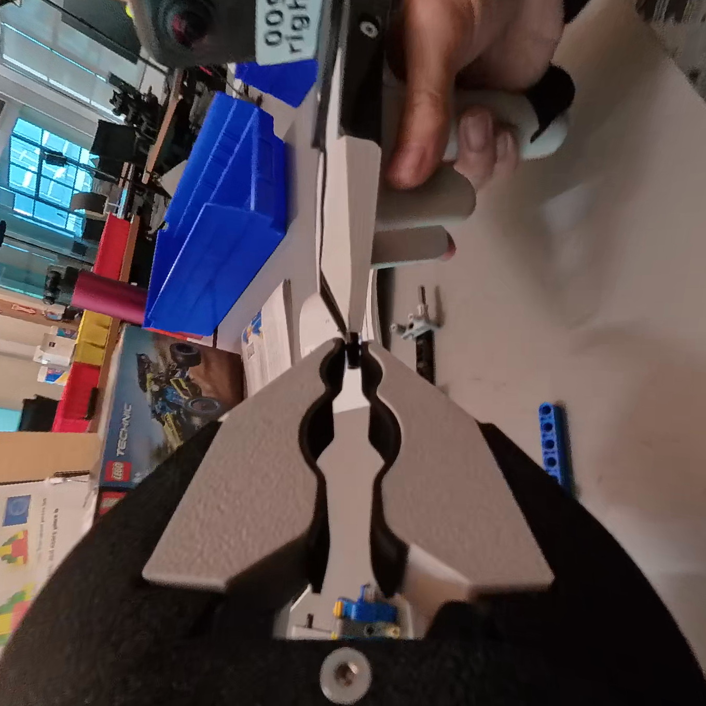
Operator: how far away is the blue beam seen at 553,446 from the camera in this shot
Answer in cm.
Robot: 19.2
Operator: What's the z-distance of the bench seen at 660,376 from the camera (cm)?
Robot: 16.9
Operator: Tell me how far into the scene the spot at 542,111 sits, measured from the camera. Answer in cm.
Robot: 20.5
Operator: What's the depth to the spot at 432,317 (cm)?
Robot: 28.5
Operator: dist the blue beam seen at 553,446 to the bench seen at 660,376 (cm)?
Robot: 5.1
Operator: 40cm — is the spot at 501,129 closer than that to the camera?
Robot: yep
